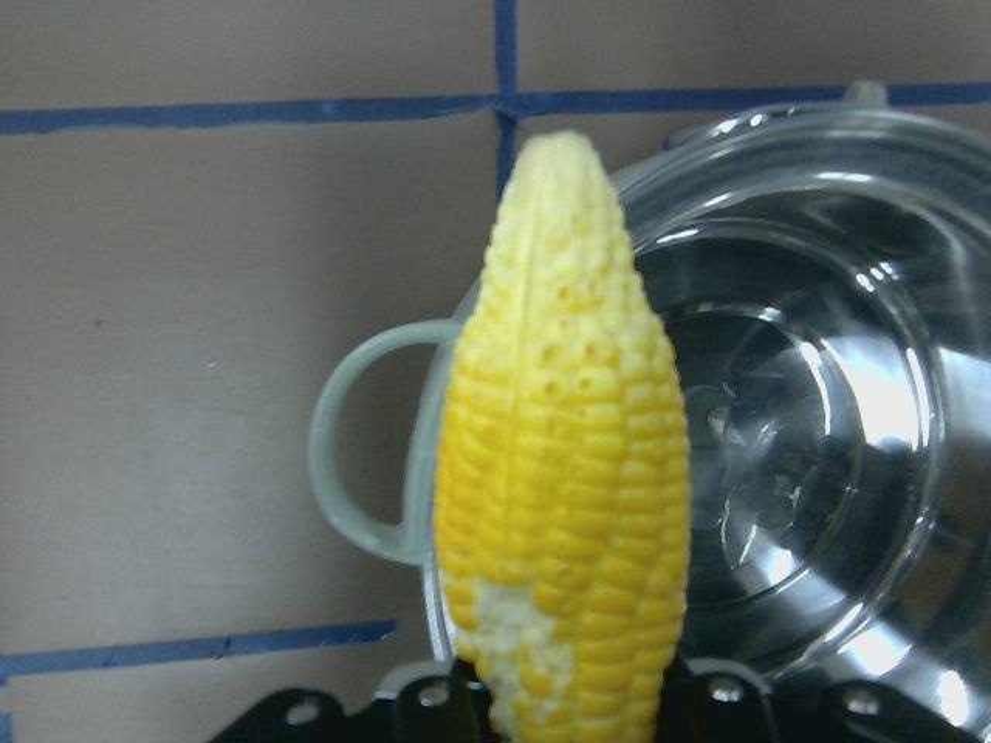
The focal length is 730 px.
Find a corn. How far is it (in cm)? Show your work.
Pixel: (562, 502)
Opposite edges: (442, 438), (685, 438)
Size in the image = 685 − 442 = 243 px
True size ≈ 4.0 cm
Distance from the camera = focal length × true size ÷ size in the image = 730 × 4.0 ÷ 243 = 12.0 cm
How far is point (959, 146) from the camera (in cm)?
22.3
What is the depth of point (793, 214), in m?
0.29
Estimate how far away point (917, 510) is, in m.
0.32
